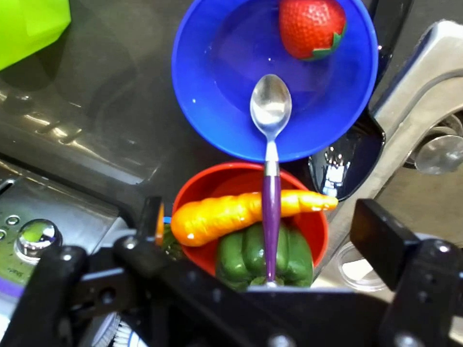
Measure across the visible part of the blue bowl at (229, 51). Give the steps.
True size: about 14.0 cm
Edge pixels: (172, 80), (374, 80)
Size in the image = 374 - 172 = 202 px
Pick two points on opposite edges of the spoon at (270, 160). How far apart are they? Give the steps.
True size: about 16.5 cm
Edge pixels: (270, 74), (270, 282)
Size in the image = 282 - 74 = 208 px
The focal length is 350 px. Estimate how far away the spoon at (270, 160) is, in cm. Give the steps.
Distance from the camera = focal length * true size / size in the image = 350 * 16.5 / 208 = 27.8 cm
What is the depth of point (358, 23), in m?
0.226
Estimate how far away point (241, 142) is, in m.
0.292
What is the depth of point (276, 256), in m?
0.268
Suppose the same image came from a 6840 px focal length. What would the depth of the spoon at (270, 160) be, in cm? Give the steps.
Distance from the camera = focal length * true size / size in the image = 6840 * 16.5 / 208 = 542.6 cm
